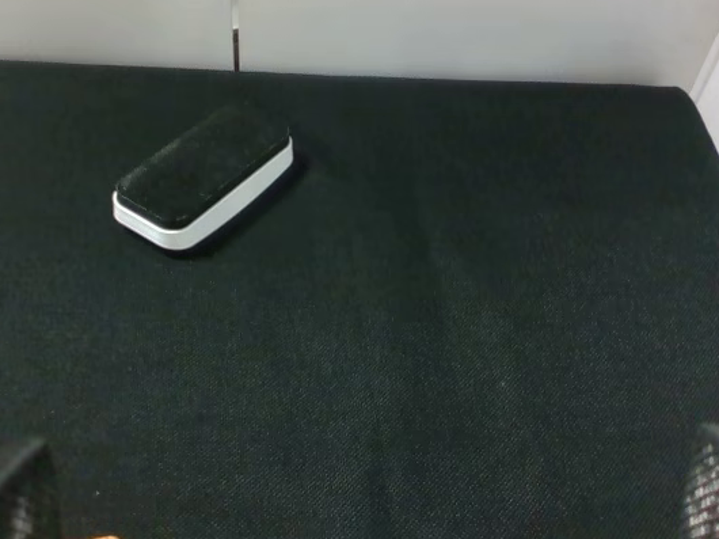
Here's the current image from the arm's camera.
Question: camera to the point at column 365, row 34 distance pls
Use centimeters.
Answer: approx. 65.0 centimeters

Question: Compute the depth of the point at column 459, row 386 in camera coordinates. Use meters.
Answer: approx. 0.463 meters

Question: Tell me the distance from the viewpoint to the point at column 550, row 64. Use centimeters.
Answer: approx. 68.5 centimeters

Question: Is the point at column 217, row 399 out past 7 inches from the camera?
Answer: yep

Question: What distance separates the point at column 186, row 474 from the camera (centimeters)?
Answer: approx. 40.8 centimeters

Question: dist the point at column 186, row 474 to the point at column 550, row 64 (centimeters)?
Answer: approx. 45.5 centimeters

